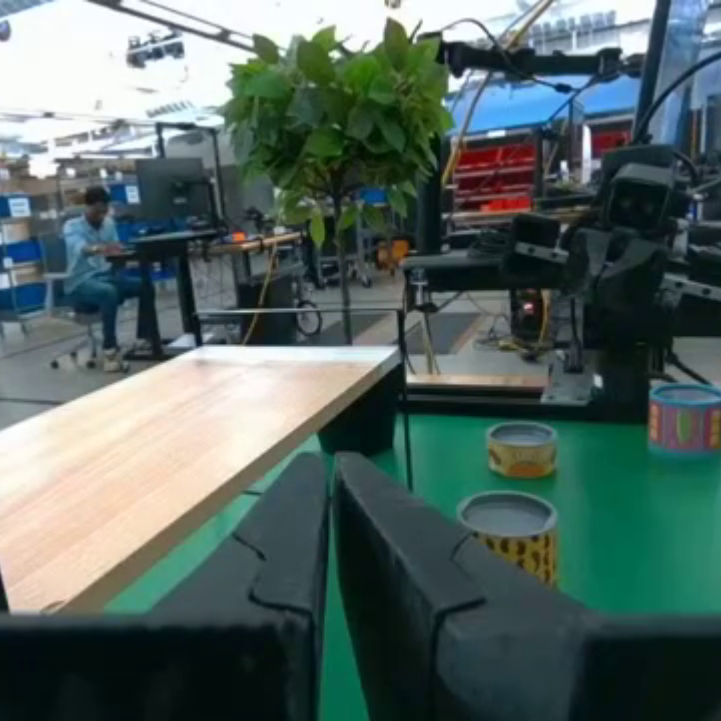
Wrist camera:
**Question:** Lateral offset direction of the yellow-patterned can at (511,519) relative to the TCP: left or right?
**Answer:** right

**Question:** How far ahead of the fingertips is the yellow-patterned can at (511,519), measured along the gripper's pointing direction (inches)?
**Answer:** 10.8

